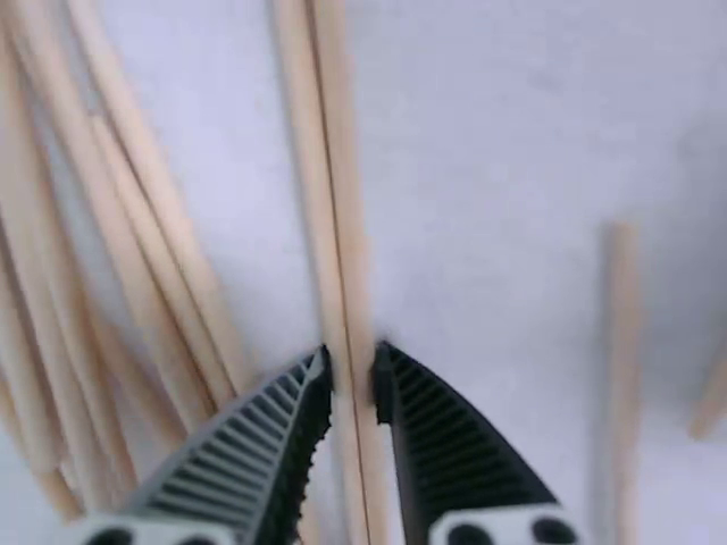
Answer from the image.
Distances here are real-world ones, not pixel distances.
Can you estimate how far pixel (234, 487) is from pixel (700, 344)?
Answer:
Roughly 4.2 inches.
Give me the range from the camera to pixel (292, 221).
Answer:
Roughly 4.1 inches.
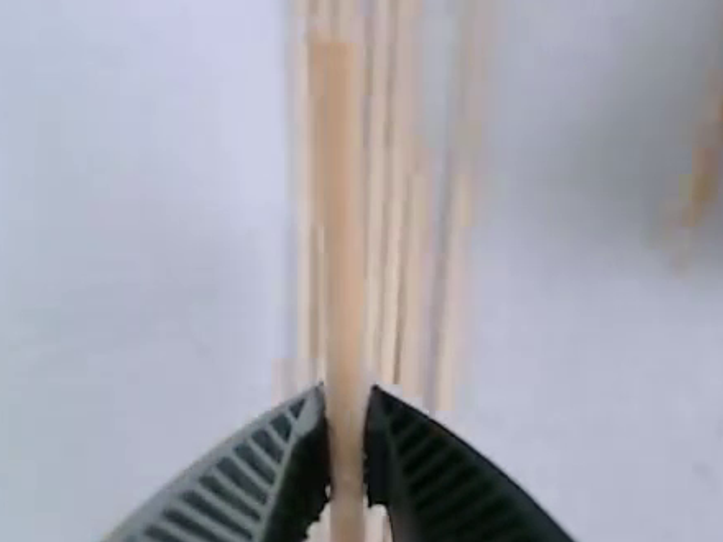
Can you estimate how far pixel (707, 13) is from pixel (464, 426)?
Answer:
Roughly 4.8 inches.
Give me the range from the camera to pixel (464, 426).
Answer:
Roughly 8.3 inches.
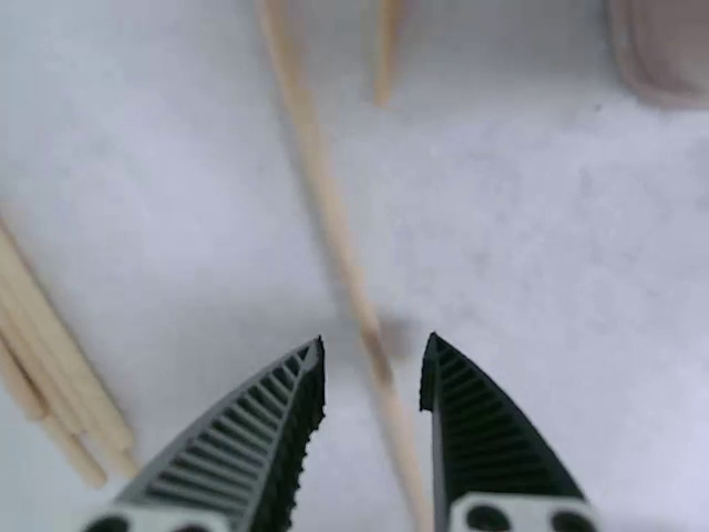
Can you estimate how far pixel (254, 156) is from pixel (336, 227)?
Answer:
Roughly 1.1 inches.
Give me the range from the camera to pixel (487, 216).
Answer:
Roughly 5.1 inches.
